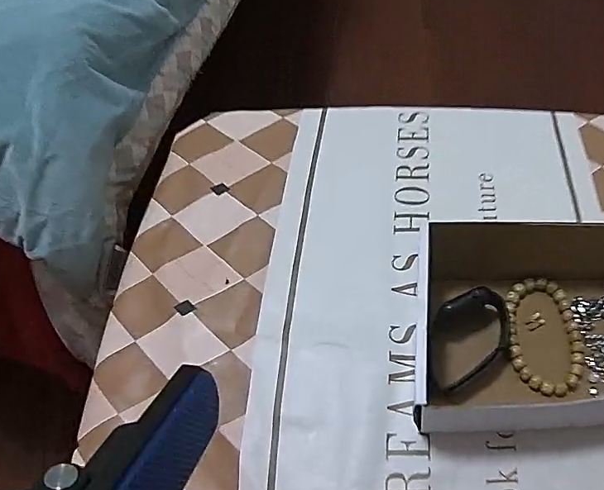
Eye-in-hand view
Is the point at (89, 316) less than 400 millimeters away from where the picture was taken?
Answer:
No.
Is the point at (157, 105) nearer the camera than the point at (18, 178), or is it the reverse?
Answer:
point at (18, 178)
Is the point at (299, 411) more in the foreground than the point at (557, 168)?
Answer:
Yes.
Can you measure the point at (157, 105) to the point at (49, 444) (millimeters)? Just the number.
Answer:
640
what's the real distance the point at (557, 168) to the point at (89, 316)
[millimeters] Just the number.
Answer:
473
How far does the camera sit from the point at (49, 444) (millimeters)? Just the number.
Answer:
801
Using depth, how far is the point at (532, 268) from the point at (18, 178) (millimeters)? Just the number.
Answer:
421
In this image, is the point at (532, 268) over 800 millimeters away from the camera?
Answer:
No.
